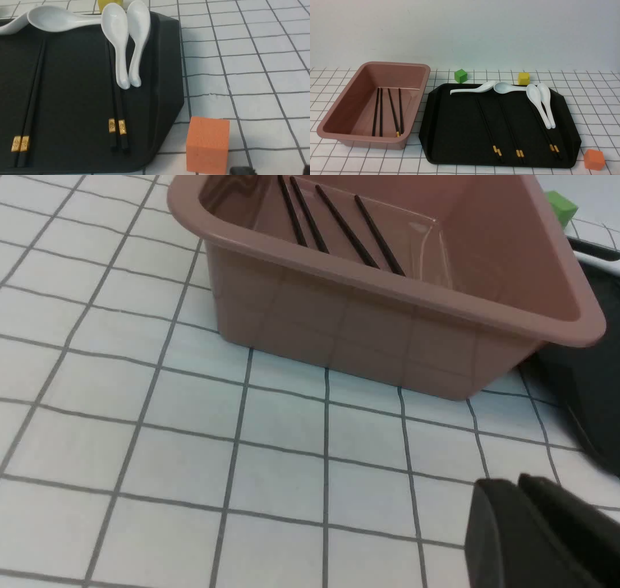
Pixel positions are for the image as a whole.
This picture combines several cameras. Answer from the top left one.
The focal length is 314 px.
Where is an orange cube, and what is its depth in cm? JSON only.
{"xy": [207, 144], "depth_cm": 26.4}
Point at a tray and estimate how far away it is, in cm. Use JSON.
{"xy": [74, 98], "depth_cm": 38.2}
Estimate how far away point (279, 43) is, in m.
0.43
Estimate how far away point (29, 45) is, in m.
0.47
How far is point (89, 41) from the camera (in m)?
0.47
